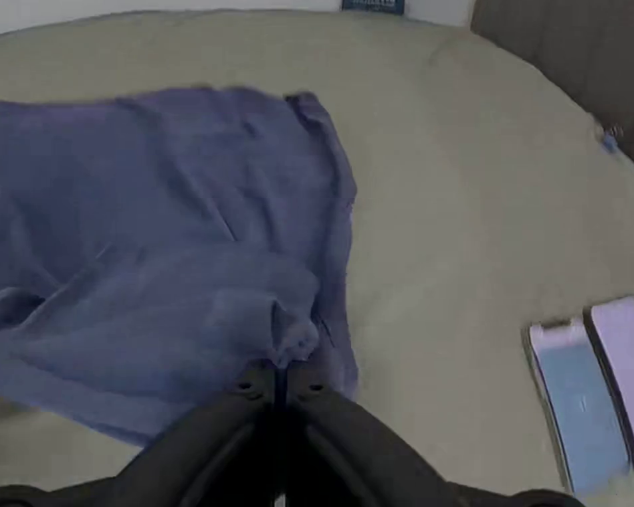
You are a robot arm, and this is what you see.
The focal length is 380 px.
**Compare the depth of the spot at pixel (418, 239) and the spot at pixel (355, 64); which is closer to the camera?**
The spot at pixel (418, 239)

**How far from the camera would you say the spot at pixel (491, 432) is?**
231 mm

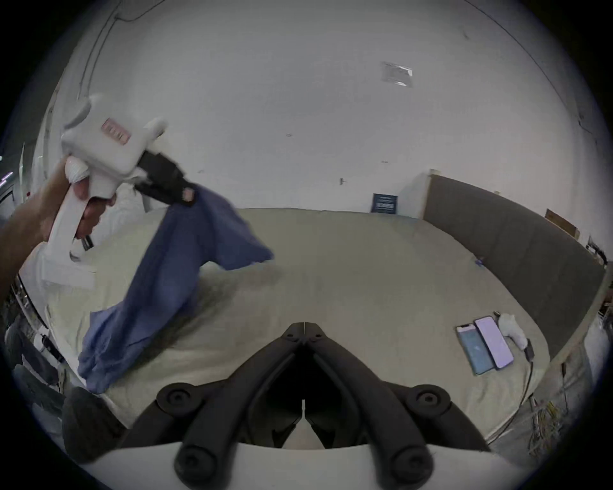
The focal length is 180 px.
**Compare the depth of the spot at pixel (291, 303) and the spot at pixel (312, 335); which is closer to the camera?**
The spot at pixel (312, 335)

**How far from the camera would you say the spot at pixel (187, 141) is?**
975 mm

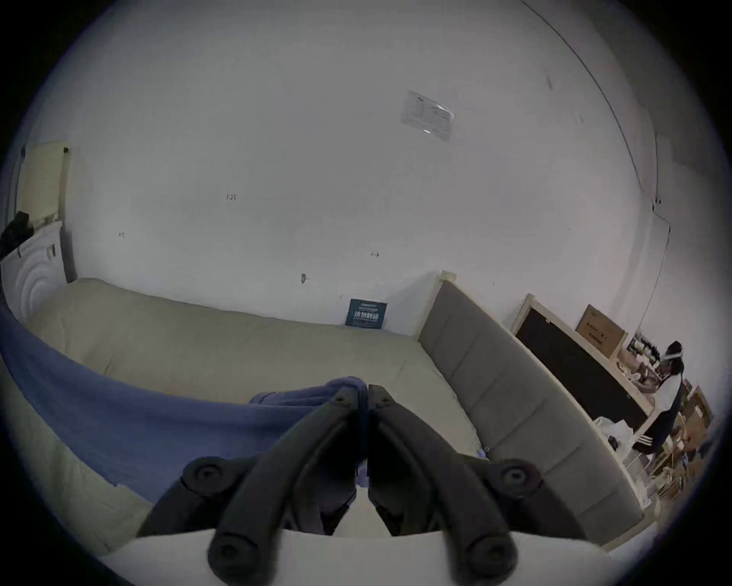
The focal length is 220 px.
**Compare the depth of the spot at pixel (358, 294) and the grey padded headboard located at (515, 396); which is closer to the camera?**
The grey padded headboard located at (515, 396)

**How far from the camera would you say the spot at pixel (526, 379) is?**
440 mm

